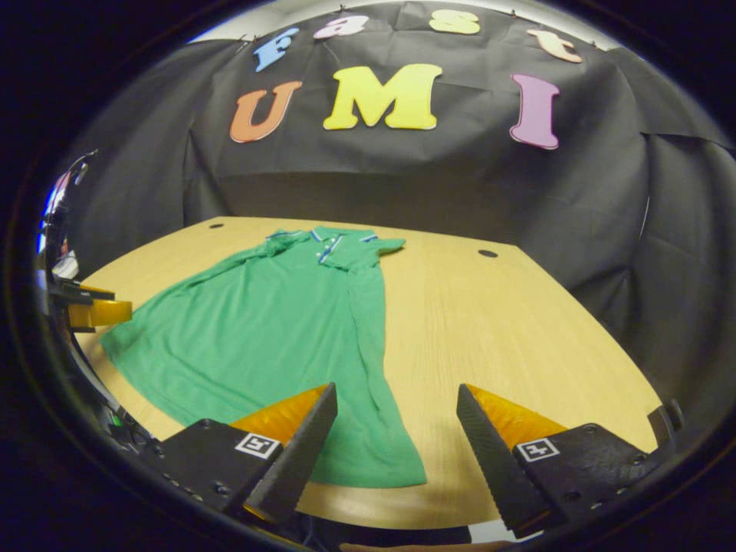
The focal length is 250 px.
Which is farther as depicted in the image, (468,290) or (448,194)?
(448,194)

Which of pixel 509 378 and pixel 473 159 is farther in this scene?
pixel 473 159

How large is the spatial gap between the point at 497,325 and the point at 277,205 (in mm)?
786

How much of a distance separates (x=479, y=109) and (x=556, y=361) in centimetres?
71.6

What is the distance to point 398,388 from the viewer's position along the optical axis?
212 millimetres

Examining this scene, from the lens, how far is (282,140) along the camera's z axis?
2.210 feet

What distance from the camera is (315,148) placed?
66.8cm

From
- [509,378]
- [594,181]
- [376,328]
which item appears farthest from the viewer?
[594,181]

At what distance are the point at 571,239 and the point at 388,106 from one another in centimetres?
71.9

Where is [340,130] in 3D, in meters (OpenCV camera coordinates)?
(-0.105, -0.510, 0.631)

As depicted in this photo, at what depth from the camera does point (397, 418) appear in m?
0.180

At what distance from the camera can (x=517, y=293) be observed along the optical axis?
38.9 cm

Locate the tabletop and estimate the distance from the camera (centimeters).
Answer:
[507, 330], 29.4 centimeters

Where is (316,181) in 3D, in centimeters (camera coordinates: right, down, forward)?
(-17.2, -33.8, 71.2)

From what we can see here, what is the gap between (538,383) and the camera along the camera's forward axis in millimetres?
198

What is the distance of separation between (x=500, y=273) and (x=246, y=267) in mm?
515

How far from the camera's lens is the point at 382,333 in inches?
11.52

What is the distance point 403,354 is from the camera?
25.7 cm
